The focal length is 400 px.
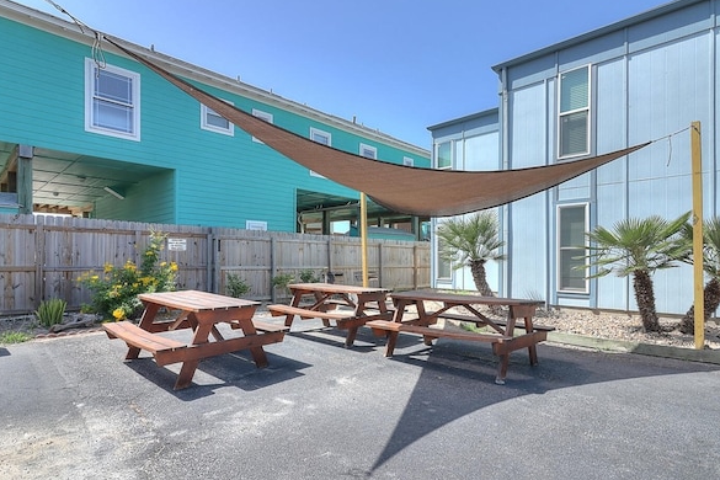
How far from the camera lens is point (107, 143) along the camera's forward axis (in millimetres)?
9210

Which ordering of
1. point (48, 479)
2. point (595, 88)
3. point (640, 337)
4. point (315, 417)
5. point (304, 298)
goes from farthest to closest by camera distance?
point (304, 298) > point (595, 88) > point (640, 337) > point (315, 417) > point (48, 479)

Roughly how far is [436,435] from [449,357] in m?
2.15

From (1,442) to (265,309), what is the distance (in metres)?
6.41

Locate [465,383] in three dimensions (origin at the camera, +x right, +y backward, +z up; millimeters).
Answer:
(984, -3697, -1334)

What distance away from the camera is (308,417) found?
2.89 meters

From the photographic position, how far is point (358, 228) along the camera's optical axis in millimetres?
17604

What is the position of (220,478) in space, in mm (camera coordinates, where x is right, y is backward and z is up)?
(-733, -2102, -1257)

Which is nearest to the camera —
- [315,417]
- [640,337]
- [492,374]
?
[315,417]

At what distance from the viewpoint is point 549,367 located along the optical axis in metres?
4.26

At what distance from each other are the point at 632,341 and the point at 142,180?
39.2ft

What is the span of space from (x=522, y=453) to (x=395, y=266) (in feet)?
36.1

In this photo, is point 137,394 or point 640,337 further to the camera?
point 640,337

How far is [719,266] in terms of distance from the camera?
5034 mm

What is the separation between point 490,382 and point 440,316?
1523 mm

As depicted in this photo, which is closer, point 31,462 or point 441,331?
point 31,462

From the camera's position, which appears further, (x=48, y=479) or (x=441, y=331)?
(x=441, y=331)

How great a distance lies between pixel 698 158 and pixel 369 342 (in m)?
4.50

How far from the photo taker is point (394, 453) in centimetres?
236

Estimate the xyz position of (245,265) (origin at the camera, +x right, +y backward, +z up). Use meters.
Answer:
(-2.78, -9.75, -0.62)

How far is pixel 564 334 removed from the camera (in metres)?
5.58

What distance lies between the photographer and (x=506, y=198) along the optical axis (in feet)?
19.7

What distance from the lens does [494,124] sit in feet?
32.4
